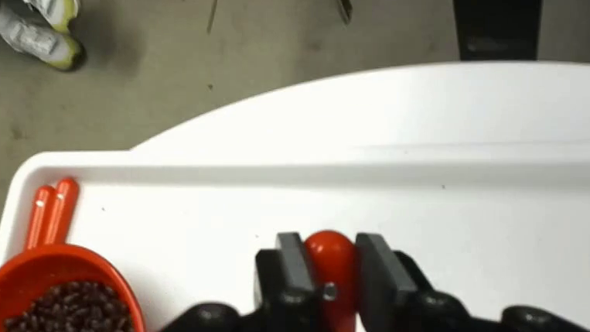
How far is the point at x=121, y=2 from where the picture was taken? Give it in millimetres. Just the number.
1619
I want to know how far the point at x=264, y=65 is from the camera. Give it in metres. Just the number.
1.399
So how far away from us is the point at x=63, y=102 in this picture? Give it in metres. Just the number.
1.561
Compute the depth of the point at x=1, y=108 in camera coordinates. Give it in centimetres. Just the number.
162.0
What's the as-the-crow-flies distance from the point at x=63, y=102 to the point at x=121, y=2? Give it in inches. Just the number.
13.1
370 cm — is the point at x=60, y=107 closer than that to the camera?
yep
